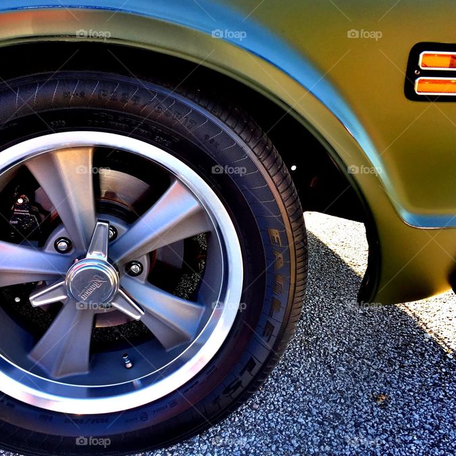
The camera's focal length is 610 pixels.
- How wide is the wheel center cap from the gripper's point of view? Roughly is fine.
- approx. 77 mm
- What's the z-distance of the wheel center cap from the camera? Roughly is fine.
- approx. 902 mm
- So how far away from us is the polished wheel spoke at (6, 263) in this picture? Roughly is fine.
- approx. 925 mm
